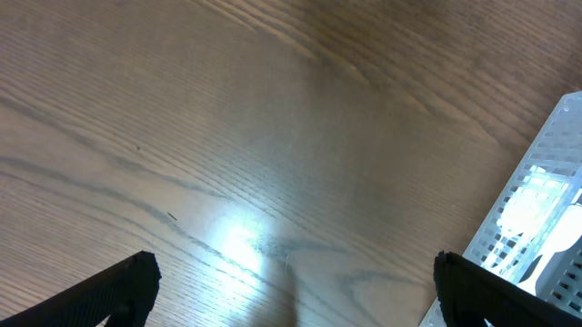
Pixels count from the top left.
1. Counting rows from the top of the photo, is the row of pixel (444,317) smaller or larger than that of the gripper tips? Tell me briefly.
The row number is larger for pixel (444,317).
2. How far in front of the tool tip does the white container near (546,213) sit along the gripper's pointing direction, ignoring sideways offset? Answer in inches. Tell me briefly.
7.6 inches along the approach axis.
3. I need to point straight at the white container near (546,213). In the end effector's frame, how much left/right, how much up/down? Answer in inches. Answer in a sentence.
Move 10.9 inches to the right and 4.6 inches down.
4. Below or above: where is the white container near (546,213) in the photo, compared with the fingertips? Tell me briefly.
The white container near (546,213) appears above the fingertips in the photo.
